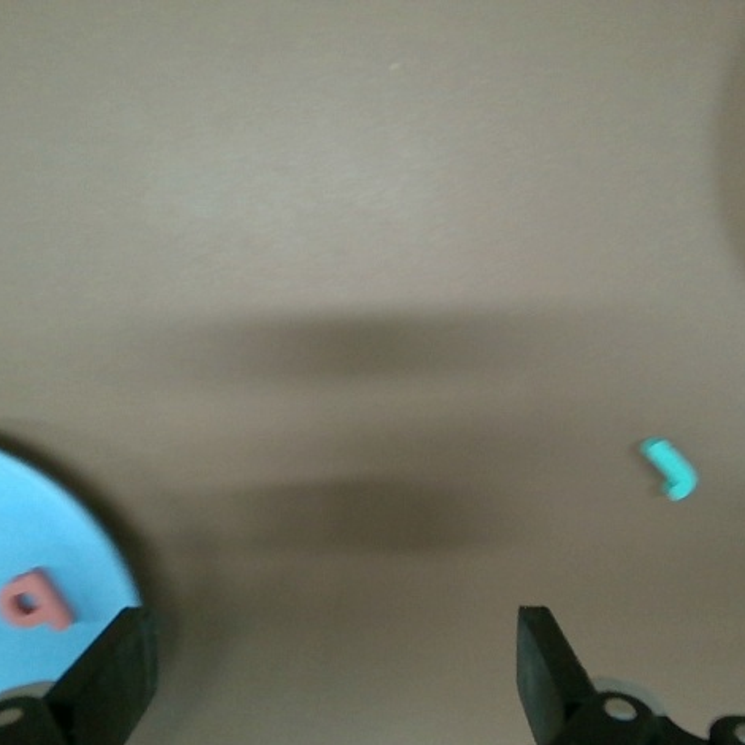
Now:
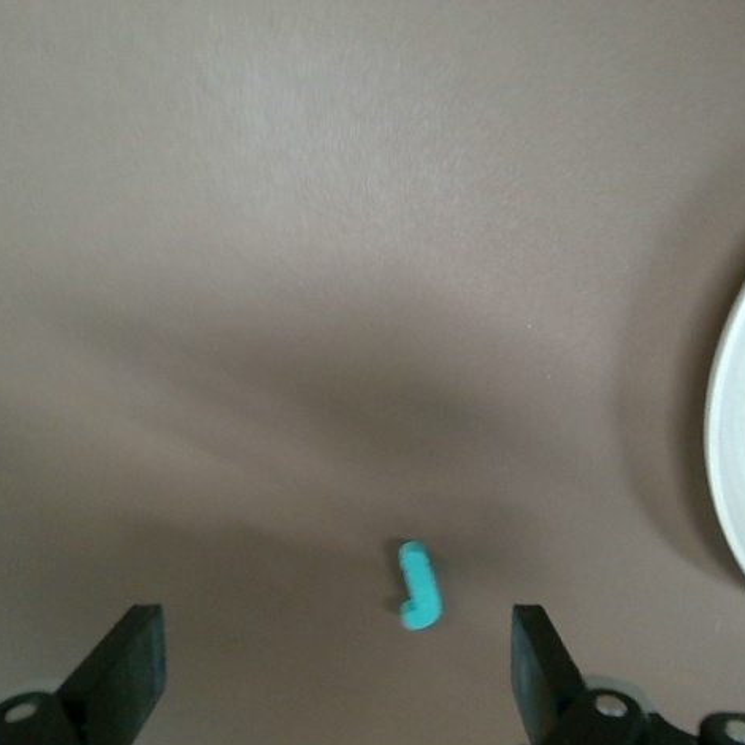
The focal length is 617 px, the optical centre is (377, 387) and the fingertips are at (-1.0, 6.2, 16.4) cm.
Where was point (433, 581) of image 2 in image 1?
[680, 457]
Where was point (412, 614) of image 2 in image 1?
[675, 488]
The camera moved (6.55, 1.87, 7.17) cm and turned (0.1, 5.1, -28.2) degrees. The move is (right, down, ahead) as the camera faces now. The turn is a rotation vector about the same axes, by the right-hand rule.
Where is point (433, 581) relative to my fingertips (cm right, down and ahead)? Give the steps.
In image 1: (680, 457)
Lens distortion: small
With the camera's turn undone = (680, 457) rotated by (-0.1, -5.1, 28.2) degrees = (551, 573)
Disparity in x = 551 - 433 = 118 px
Pixels from centre = 551 - 377 = 174 px
Depth = (focal length · move right - pixels from centre · move ahead) / disparity = (617 · 6.55 - 174 · 7.17) / 118 = (4041.35 - 1247.58) / 118 = 2793.77 / 118 = 23.7 cm
Right of the camera = (x - centre x) · depth / focal length = (433 - 377) · 23.7 / 617 = 2.2 cm
Down from the camera = (y - centre y) · depth / focal length = (581 - 387) · 23.7 / 617 = 7.5 cm
Offset = (right, down, depth) - fingertips = (2.2, 7.5, 23.7) - (-1.0, 6.2, 16.4) = (3.2, 1.3, 7.3) cm
Between the fingers? no
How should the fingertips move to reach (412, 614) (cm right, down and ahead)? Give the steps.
In image 1: (675, 488)
Lens distortion: small
With the camera's turn undone = (675, 488) rotated by (-0.1, -5.1, 28.2) degrees = (533, 597)
Disparity in x = 533 - 412 = 121 px
Pixels from centre = 533 - 377 = 156 px
Depth = (focal length · move right - pixels from centre · move ahead) / disparity = (617 · 6.55 - 156 · 7.17) / 121 = (4041.35 - 1118.52) / 121 = 2922.83 / 121 = 24.2 cm
Right of the camera = (x - centre x) · depth / focal length = (412 - 377) · 24.2 / 617 = 1.4 cm
Down from the camera = (y - centre y) · depth / focal length = (614 - 387) · 24.2 / 617 = 8.9 cm
Offset = (right, down, depth) - fingertips = (1.4, 8.9, 24.2) - (-1.0, 6.2, 16.4) = (2.4, 2.7, 7.8) cm
Between the fingers? no
